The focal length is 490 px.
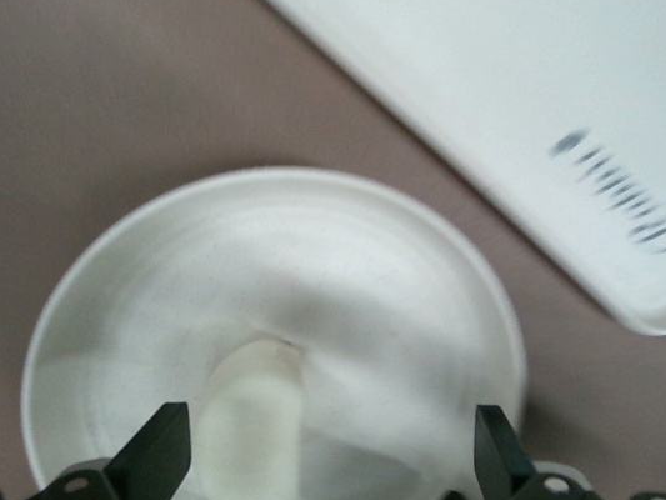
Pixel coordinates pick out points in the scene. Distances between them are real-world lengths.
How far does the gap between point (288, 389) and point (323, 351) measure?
0.115 ft

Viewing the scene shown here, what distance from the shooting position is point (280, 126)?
196 mm

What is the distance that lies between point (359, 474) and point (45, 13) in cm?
22.8

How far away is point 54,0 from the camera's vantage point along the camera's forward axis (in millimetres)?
181

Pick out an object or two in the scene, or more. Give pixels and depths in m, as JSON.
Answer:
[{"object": "pale bun", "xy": [253, 445], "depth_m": 0.174}, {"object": "plate", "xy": [334, 189], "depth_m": 0.187}]

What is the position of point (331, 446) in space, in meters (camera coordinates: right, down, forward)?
(0.000, 0.090, 0.220)

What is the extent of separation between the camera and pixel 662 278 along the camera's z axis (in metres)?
0.21

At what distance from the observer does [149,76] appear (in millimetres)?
188

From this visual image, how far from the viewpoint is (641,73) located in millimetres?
196

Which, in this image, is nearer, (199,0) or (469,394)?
(199,0)

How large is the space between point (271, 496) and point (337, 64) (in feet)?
0.54

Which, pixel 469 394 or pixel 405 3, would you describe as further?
pixel 469 394

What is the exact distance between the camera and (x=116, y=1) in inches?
7.20

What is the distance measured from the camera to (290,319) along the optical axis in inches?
8.13

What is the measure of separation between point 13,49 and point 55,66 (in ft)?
0.05

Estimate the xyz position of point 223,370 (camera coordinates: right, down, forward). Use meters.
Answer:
(-0.044, 0.048, 0.196)

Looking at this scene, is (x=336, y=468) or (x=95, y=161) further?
(x=336, y=468)

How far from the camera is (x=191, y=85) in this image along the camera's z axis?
0.19m
